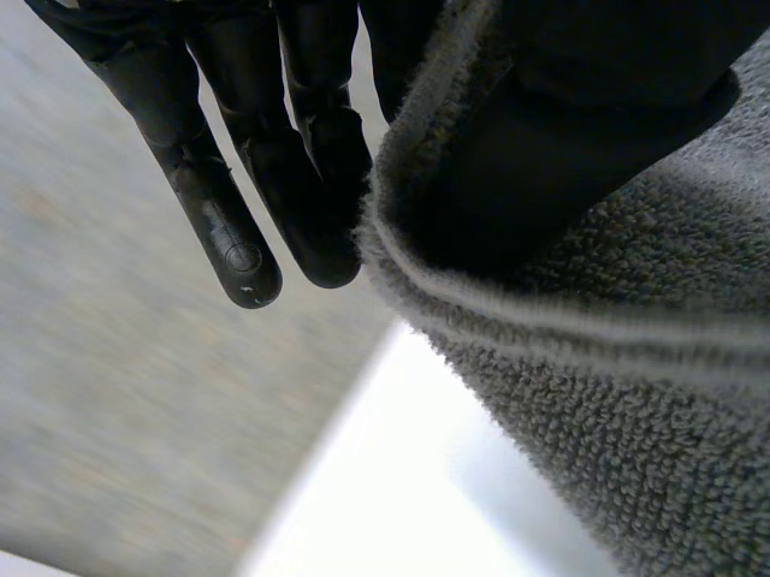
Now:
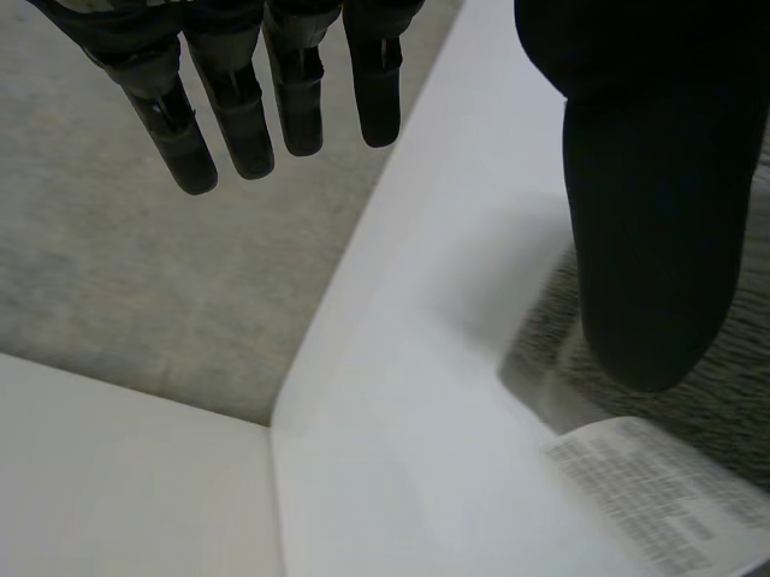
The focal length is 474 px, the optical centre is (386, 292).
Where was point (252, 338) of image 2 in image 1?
[217, 519]
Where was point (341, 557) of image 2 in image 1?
out of view
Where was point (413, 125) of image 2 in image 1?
[396, 336]
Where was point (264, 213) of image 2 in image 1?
[251, 400]
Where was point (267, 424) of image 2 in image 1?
out of view
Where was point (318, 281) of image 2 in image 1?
[291, 466]
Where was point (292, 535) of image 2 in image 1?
out of view
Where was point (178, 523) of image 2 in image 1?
out of view
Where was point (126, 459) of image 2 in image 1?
out of view
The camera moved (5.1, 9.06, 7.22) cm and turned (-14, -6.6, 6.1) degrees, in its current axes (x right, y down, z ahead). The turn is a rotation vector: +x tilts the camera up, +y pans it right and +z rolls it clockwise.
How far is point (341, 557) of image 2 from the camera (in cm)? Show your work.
In image 1: out of view, so can't triangulate
Depth by eye ~ 31.5 cm
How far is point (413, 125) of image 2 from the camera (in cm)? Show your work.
In image 1: (396, 336)
Lens distortion: small
Without the rotation = (396, 336) rotated by (14, 6.6, -6.1) degrees = (450, 215)
Shift in y = 215 - 125 = 90 px
Pixels from centre = 215 - 292 = -77 px
Depth = (focal length * move down - pixels from centre * move ahead) / shift = (474 * 9.06 - (-77) * 7.22) / 90 = (4294.44 - (-555.94)) / 90 = 4850.38 / 90 = 53.9 cm
